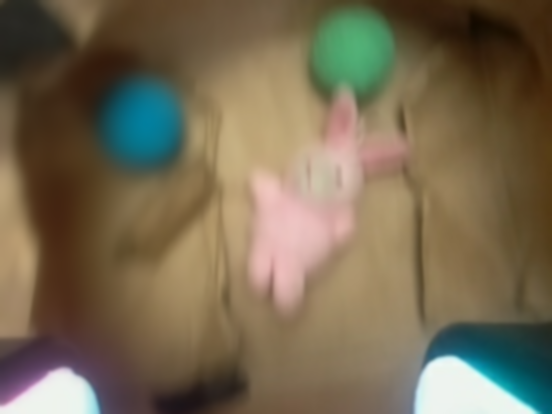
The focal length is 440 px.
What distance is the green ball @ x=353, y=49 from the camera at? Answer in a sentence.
It's about 0.195 m away.
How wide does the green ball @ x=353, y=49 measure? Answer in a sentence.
It measures about 0.039 m.
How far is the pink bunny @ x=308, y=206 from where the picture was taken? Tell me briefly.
0.198 m, roughly.
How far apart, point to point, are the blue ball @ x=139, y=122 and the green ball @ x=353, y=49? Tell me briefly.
roughly 0.100 m
